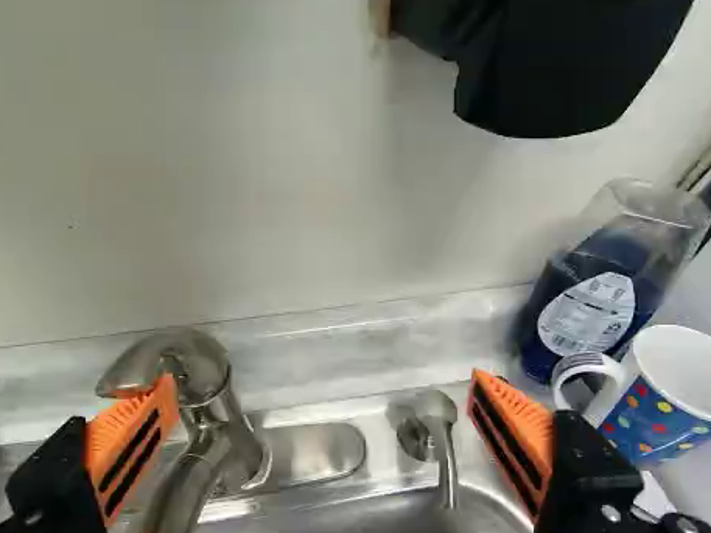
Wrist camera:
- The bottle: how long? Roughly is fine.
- Roughly 8 inches.
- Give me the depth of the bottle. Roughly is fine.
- 12 inches.
